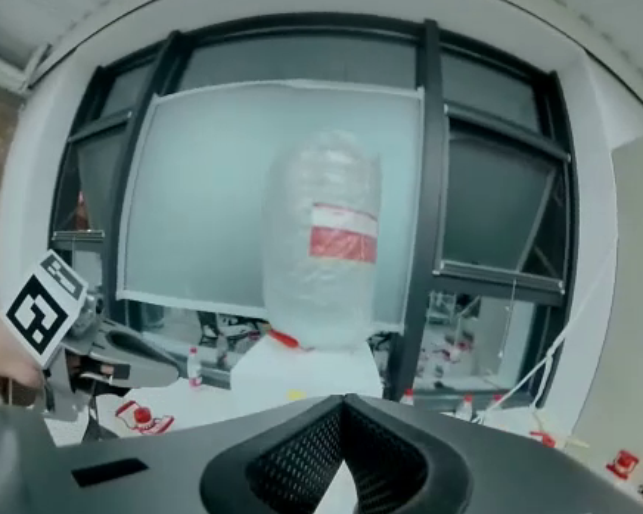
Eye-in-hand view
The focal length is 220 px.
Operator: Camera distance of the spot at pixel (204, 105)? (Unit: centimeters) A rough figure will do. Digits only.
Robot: 111
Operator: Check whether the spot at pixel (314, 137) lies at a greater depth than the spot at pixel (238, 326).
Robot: no
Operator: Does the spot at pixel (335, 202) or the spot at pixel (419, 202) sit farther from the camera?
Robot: spot at pixel (419, 202)
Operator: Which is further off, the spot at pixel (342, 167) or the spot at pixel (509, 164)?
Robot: spot at pixel (509, 164)
